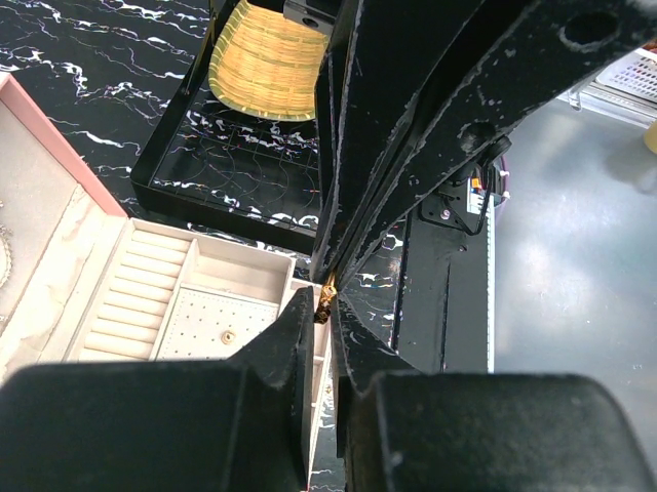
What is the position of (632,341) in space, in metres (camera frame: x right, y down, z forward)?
(0.429, 0.131, 0.561)

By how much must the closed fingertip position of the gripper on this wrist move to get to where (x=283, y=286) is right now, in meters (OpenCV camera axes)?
(-0.046, 0.019, 0.263)

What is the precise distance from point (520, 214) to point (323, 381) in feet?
1.34

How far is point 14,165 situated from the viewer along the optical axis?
0.909 ft

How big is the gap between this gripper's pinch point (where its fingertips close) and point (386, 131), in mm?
72

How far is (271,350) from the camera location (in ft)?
0.29

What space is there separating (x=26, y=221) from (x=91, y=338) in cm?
11.6

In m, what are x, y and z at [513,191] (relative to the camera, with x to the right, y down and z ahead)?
(0.291, -0.093, 0.631)

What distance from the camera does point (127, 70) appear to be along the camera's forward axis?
0.56 m

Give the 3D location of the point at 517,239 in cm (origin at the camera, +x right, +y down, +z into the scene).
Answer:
(27.9, -1.5, 59.1)

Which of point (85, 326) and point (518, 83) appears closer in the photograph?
point (518, 83)

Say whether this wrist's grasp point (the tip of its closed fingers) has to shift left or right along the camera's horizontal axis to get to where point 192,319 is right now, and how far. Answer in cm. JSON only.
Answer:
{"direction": "left", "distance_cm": 12.6}

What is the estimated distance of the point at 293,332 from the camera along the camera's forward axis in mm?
101

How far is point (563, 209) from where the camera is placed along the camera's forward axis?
25.12 inches

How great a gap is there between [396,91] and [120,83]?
589 mm

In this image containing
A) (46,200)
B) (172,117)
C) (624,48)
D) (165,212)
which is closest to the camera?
(624,48)

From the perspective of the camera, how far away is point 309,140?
581mm

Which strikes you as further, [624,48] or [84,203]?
[84,203]

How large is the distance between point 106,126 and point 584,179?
0.75 meters

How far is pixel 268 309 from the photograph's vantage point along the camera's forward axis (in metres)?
0.39

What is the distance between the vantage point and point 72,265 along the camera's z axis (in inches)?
13.37

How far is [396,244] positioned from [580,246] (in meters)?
0.30

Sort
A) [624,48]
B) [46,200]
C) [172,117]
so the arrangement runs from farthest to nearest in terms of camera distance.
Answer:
[172,117] > [46,200] > [624,48]

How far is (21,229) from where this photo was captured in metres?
0.29

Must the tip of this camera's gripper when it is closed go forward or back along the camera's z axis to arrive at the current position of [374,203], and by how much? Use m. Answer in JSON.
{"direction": "back", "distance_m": 0.032}

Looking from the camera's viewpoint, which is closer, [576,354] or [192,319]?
[192,319]

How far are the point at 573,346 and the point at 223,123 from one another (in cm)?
57.1
